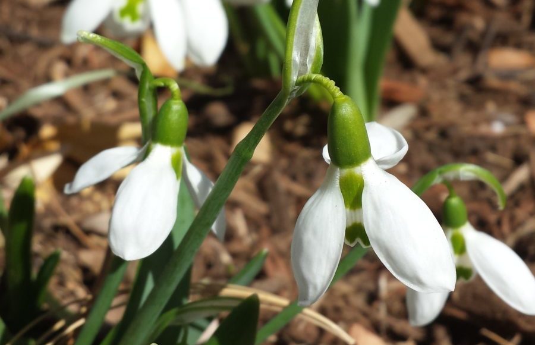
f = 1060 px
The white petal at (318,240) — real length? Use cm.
2.1 cm
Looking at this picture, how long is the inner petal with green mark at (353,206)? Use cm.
1.1 cm
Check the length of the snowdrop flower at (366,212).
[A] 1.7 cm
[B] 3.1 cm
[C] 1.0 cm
[B]
